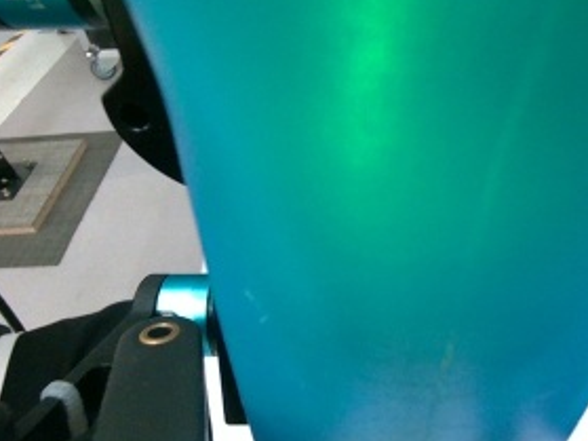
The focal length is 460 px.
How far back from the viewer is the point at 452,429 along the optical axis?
0.211ft

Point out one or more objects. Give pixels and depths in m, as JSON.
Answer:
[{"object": "blue bottle", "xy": [433, 182], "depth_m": 0.041}]

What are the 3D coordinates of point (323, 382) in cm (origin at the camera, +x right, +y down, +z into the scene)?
(0.4, 2.2, 6.2)

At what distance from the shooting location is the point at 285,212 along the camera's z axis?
4.7 centimetres

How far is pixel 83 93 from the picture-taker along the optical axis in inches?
72.14

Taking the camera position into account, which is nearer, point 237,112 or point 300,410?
point 237,112

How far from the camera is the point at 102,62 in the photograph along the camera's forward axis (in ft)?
5.868

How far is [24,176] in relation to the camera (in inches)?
57.59

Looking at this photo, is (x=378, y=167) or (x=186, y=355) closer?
(x=378, y=167)

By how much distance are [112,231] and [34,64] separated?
122.3 cm

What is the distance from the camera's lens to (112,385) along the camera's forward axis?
6.3 cm

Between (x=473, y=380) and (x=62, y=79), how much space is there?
2.203m

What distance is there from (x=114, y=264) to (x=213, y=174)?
1.236 meters

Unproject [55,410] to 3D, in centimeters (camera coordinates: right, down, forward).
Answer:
(-3.5, 2.8, 6.9)

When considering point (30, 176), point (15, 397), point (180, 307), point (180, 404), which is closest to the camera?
point (180, 404)

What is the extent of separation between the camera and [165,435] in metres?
0.055

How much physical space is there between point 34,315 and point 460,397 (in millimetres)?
1245

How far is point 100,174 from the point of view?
146.7 cm
